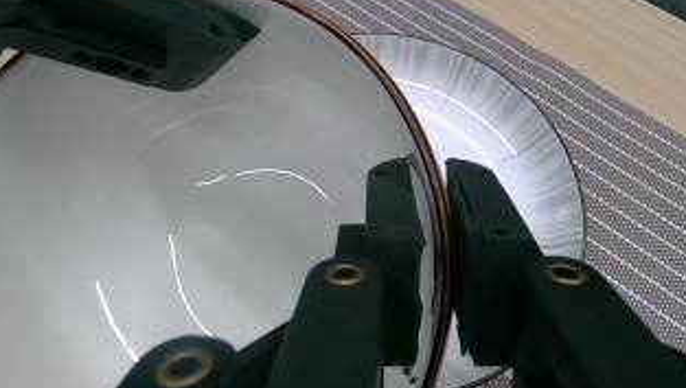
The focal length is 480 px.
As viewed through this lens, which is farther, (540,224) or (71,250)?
(540,224)

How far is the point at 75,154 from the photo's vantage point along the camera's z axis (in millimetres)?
122

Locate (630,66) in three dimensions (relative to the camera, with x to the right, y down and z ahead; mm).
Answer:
(190, -84, 294)

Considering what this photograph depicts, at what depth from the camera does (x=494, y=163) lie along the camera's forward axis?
24.5 centimetres

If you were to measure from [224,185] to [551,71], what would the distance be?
233 mm

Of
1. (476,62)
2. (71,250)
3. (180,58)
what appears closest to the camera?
(180,58)

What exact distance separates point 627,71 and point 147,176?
29.6 centimetres

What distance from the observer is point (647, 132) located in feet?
0.885

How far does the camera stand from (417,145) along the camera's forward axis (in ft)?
0.271

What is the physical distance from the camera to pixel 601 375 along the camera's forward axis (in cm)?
4.7

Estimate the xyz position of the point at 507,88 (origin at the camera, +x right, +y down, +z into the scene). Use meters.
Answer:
(0.087, -0.056, 0.242)

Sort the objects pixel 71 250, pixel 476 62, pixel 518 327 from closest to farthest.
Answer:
pixel 518 327 < pixel 71 250 < pixel 476 62

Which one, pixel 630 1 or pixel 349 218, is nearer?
pixel 349 218

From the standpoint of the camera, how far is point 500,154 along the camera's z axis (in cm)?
24.5

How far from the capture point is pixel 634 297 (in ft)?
0.736

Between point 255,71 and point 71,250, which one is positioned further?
point 71,250

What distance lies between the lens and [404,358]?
0.237ft

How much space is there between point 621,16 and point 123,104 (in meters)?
0.338

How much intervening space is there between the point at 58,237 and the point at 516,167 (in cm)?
19.8

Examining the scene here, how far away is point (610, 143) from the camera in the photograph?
265 millimetres

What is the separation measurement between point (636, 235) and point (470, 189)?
0.672ft

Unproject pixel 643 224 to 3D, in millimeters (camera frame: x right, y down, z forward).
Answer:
(160, 17, 242)
